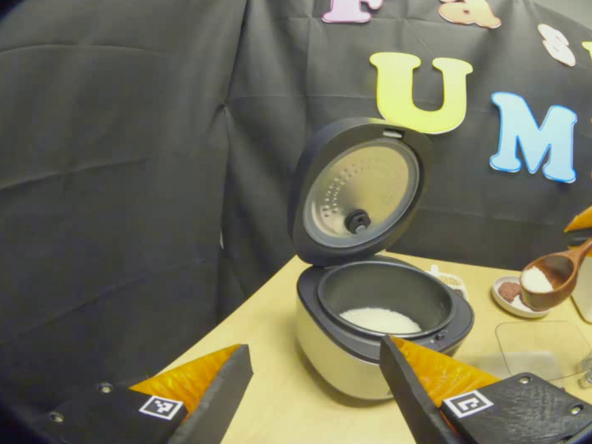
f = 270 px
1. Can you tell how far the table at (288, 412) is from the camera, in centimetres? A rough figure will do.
Looking through the camera, the table at (288, 412) is about 31 cm away.
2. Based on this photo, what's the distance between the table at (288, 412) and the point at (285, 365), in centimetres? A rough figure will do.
The table at (288, 412) and the point at (285, 365) sit about 11 cm from each other.
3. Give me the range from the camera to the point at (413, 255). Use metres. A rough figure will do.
The depth of the point at (413, 255) is 0.90 m.
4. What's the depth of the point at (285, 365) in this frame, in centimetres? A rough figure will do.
The point at (285, 365) appears at a camera distance of 41 cm.
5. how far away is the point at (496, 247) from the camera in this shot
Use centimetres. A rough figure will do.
Seen from the camera, the point at (496, 247) lies at a depth of 77 cm.
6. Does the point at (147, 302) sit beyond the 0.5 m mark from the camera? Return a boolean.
true
